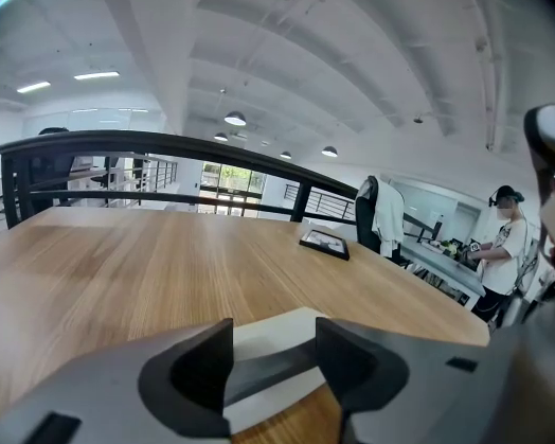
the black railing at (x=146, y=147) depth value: 46.1cm
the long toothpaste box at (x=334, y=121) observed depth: not in the image
